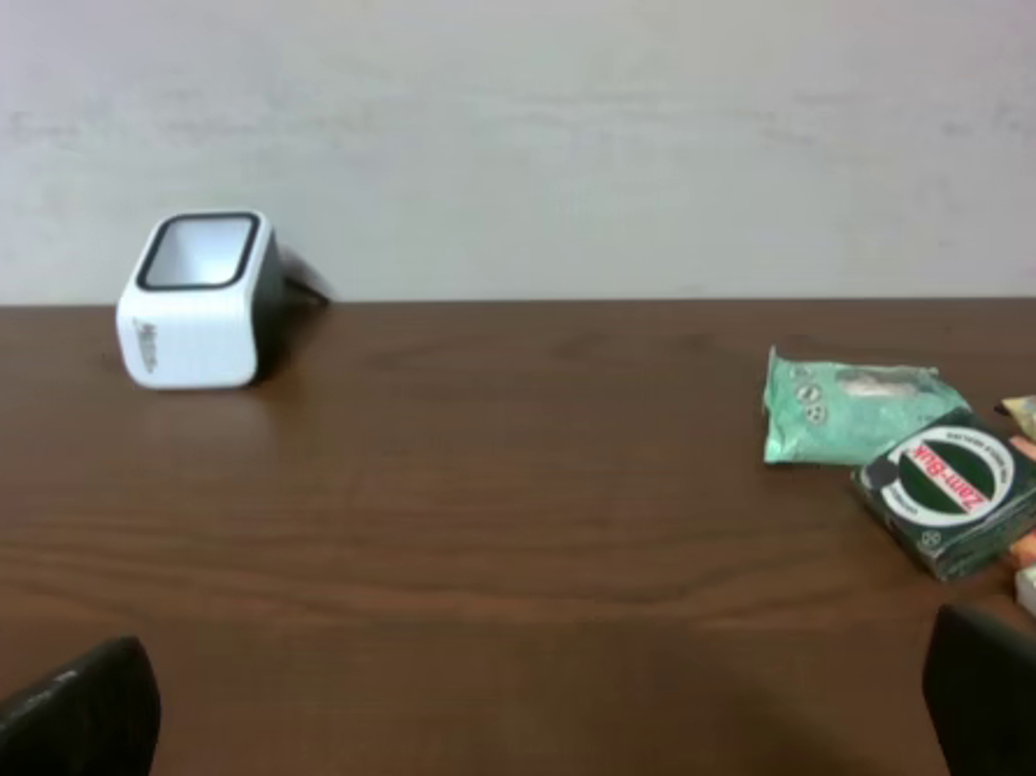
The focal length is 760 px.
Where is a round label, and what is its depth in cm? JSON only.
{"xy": [955, 463], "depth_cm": 35.3}
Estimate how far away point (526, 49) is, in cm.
53.2
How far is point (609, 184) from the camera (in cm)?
57.7
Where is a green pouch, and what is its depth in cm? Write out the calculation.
Location: (842, 407)
Edge pixels: (765, 406), (965, 406)
Span in pixels = 965 - 765 = 200 px
True span ≈ 10.9 cm
Depth = focal length * true span / span in pixels = 760 * 10.9 / 200 = 41.4 cm
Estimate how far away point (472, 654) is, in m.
0.312
